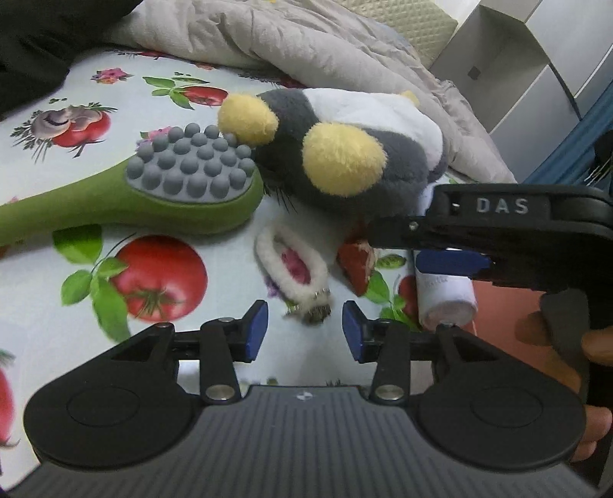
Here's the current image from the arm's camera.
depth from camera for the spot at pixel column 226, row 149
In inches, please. 8.2
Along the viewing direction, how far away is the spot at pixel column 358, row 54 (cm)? 44.8
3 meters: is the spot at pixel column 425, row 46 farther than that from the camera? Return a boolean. false
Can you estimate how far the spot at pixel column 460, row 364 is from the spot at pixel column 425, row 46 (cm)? 199.2
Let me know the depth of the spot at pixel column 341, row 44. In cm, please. 44.2
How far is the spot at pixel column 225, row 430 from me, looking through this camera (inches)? 1.8
